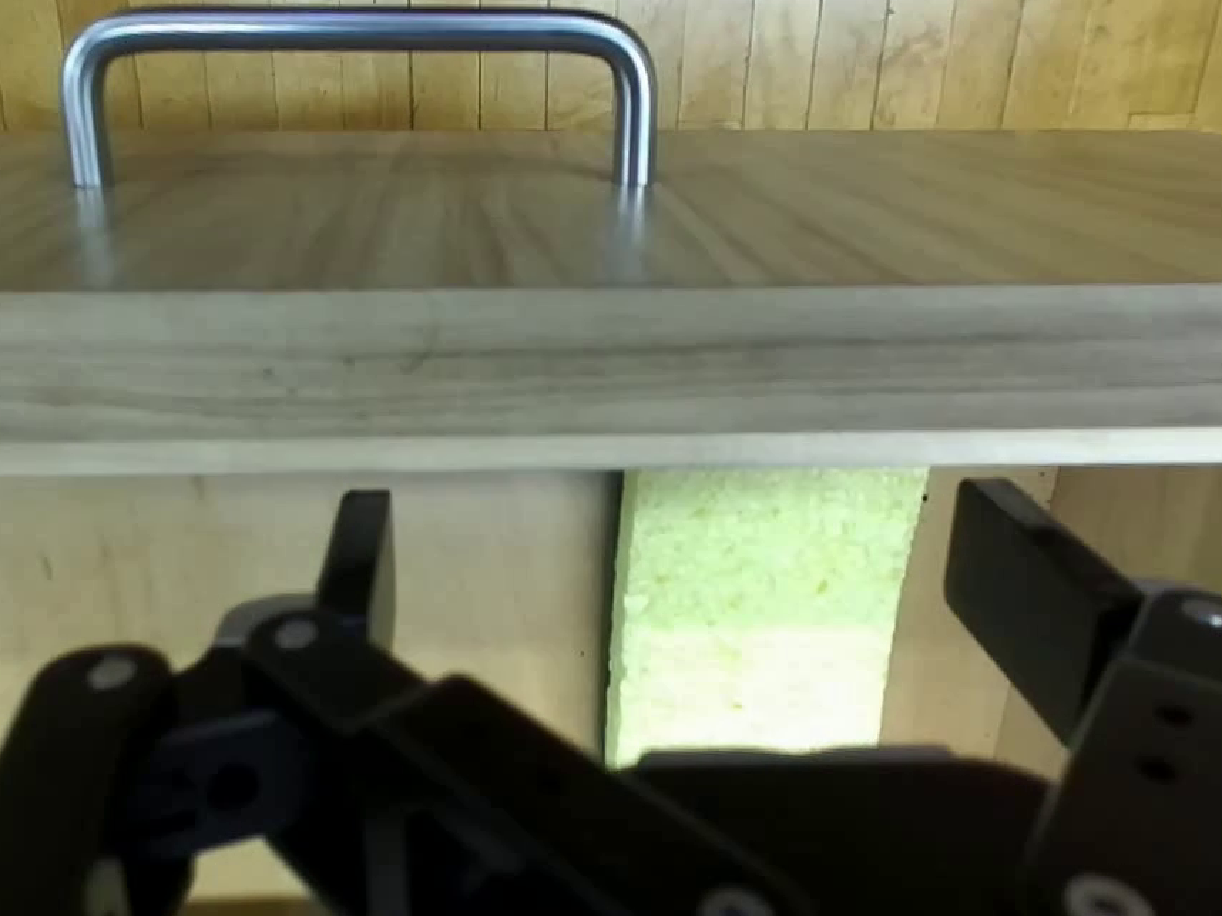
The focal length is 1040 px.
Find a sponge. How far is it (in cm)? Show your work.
Position in the image: (761, 618)
Edge pixels: (613, 616), (897, 616)
Size in the image = 897 - 613 = 284 px
Physical size: about 6.8 cm
Depth = focal length * physical size / size in the image = 1040 * 6.8 / 284 = 24.9 cm
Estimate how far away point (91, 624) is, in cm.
26.6
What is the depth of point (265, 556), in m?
0.261
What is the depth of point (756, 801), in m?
0.089
